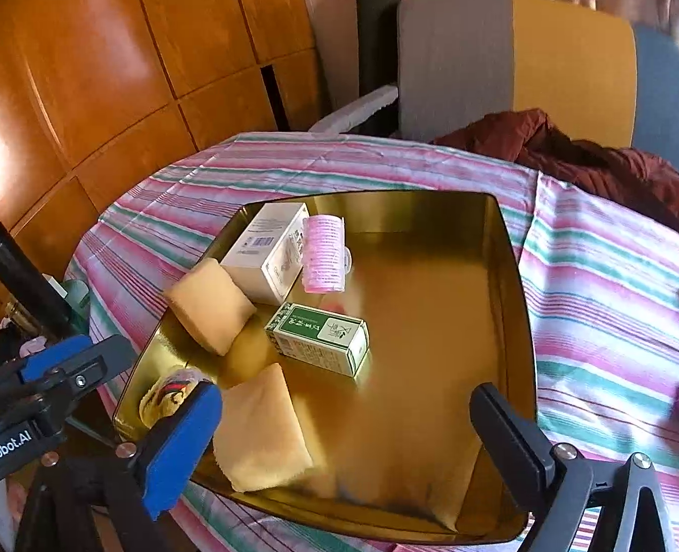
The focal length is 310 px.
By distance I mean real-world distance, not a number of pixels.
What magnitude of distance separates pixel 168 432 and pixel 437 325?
210 millimetres

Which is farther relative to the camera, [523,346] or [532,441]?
[523,346]

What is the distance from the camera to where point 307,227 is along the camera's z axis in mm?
260

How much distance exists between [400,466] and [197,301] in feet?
0.637

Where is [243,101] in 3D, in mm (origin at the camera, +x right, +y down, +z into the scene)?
(-350, -639, 968)

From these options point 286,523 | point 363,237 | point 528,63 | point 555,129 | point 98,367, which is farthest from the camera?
point 528,63

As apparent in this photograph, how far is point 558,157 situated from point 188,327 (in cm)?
61.1

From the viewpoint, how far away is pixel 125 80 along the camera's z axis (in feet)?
1.929

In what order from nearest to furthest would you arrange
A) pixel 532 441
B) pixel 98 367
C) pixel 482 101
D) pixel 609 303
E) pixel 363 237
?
pixel 532 441
pixel 98 367
pixel 609 303
pixel 363 237
pixel 482 101

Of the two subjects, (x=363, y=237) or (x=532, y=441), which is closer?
(x=532, y=441)

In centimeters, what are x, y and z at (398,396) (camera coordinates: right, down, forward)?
(4.1, 8.4, 20.4)

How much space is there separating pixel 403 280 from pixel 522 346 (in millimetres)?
130

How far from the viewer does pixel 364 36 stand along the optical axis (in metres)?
0.874

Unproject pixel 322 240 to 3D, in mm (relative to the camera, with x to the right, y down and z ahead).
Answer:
(-14, -29, 254)

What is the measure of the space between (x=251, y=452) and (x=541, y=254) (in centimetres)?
31.3

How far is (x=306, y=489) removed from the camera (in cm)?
16.8

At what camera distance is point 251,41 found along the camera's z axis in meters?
0.884

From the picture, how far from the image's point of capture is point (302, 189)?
0.440 m

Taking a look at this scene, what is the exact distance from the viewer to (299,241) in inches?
11.96

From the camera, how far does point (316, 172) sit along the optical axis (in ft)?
1.551

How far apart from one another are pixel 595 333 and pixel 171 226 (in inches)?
23.18

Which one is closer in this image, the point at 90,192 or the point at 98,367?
the point at 98,367

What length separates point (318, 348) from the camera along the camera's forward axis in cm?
20.9
